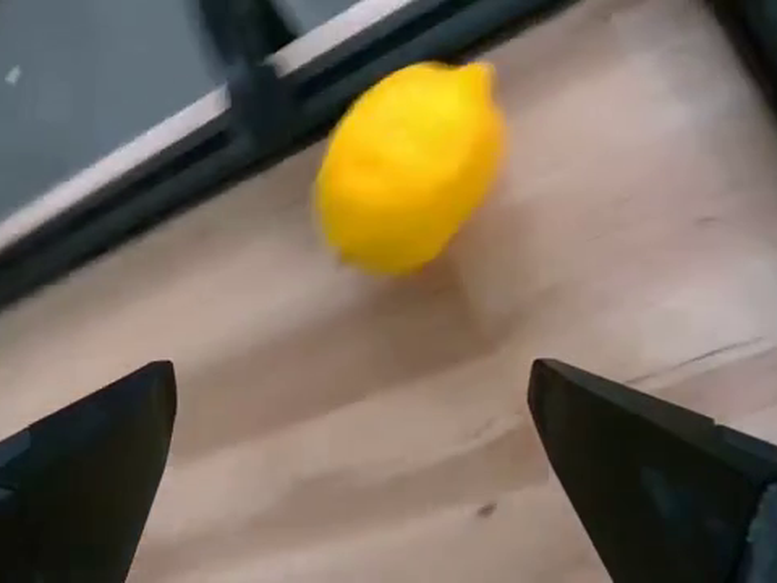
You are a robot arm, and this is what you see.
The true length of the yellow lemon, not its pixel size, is 6.9 cm.
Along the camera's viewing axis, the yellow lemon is 14.6 cm out.
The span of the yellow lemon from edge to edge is 4.9 cm.
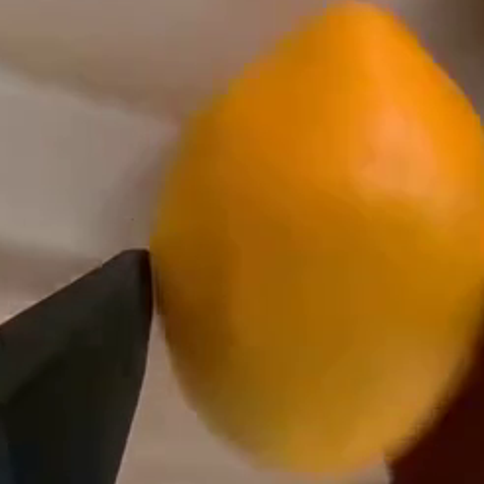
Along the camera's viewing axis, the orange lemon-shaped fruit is 9.2 cm out.
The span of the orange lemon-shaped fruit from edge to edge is 6.7 cm.
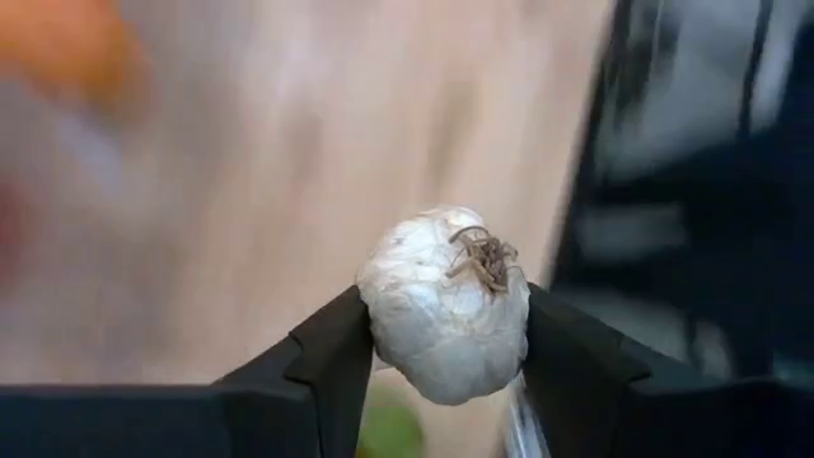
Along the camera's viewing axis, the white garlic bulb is 8.5 cm out.
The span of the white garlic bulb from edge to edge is 3.6 cm.
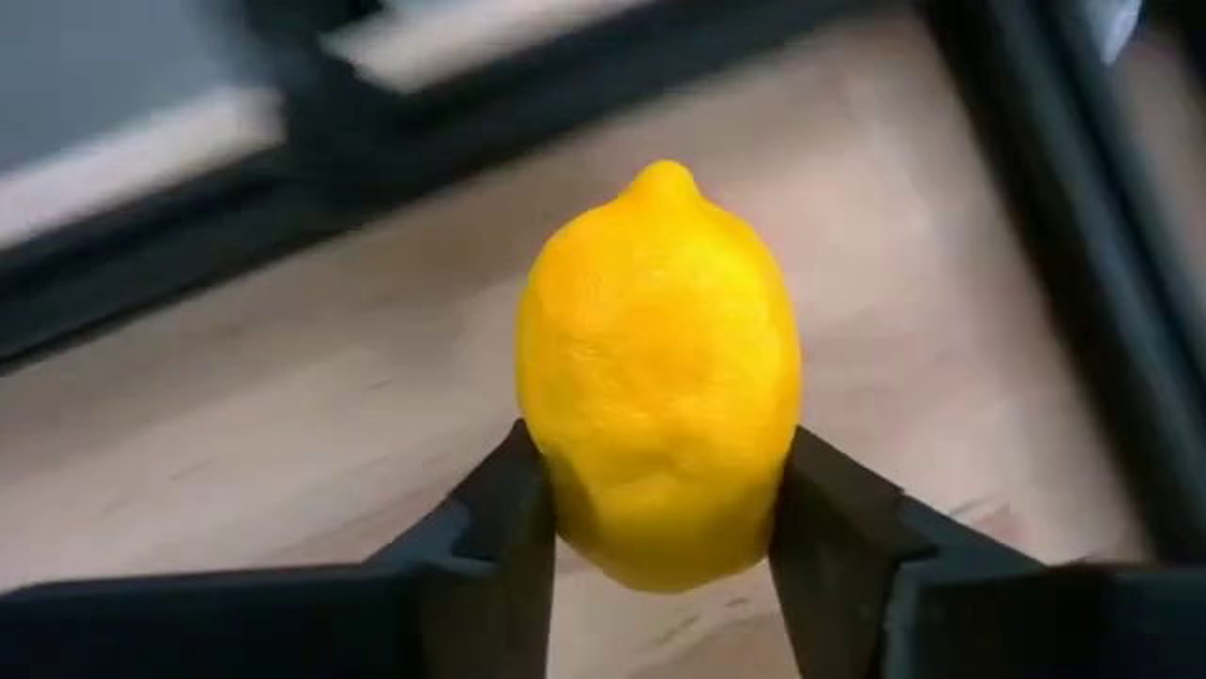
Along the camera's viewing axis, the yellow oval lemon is 8.2 cm out.
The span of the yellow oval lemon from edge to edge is 4.1 cm.
